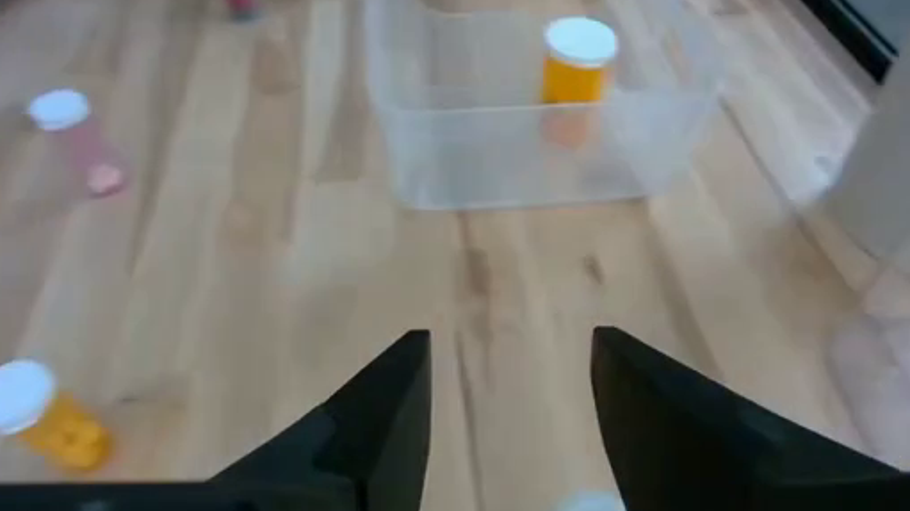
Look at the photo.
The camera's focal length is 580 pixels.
With focus locked on the pink bottle at <57, 109>, does the small medicine bottle at <18, 406> sit behind the focus or in front of the focus? Format: JSON
Answer:
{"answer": "in front of the focus"}
Stretching a string straight from the camera to each, which of the pink bottle at <57, 109> or the small medicine bottle at <18, 406> needs less string? Format: JSON
Answer:
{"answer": "the small medicine bottle"}
If y counts upward from the bottom of the image, does max(y of the pink bottle at <57, 109>, y of the small medicine bottle at <18, 406>) equal the y of the pink bottle at <57, 109>? Format: JSON
Answer:
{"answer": "yes"}
